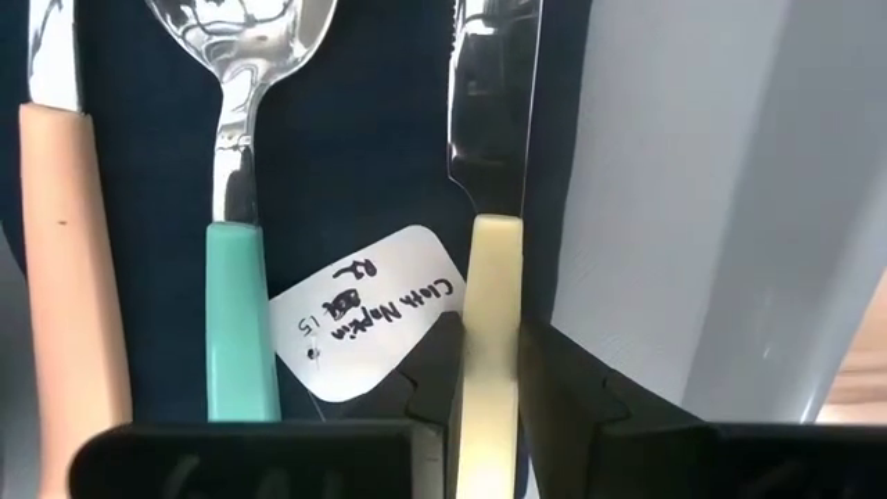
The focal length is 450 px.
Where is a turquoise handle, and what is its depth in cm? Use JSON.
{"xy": [241, 376], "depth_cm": 9.8}
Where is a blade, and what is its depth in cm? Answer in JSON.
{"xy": [494, 56], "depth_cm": 8.3}
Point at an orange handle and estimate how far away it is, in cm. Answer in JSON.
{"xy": [72, 286], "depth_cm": 9.0}
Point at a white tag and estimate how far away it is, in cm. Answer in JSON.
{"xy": [352, 318], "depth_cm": 10.5}
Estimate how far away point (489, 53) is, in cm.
8.2
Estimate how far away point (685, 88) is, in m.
0.091
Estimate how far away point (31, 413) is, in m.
0.132
